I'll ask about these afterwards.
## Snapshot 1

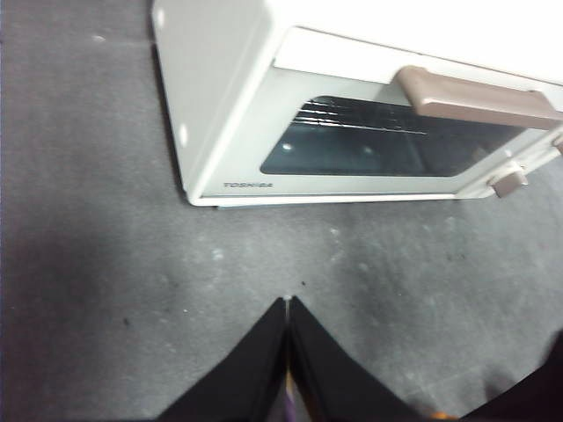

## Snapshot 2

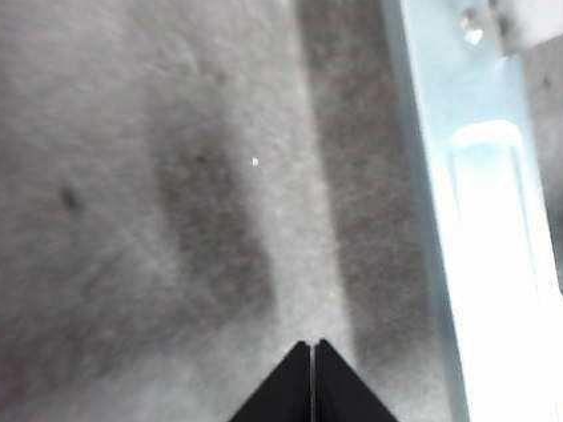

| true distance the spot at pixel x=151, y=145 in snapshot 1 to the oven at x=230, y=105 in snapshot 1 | 0.160 metres. |
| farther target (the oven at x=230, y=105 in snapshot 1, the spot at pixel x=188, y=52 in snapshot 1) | The spot at pixel x=188, y=52 in snapshot 1. |
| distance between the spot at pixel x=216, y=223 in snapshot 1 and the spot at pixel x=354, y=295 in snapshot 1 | 0.144 metres. |
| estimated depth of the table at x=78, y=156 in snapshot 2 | 0.126 metres. |
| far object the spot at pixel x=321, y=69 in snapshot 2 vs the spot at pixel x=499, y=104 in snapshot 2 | The spot at pixel x=321, y=69 in snapshot 2. |
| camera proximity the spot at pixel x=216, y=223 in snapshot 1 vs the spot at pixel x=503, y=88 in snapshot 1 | The spot at pixel x=503, y=88 in snapshot 1. |
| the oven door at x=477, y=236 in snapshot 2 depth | 0.120 metres. |
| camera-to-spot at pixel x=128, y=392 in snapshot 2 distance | 0.129 metres. |
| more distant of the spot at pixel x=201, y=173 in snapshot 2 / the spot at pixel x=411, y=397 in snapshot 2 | The spot at pixel x=411, y=397 in snapshot 2. |
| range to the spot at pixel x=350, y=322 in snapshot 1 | 0.357 metres. |
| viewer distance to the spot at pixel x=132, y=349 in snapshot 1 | 0.273 metres. |
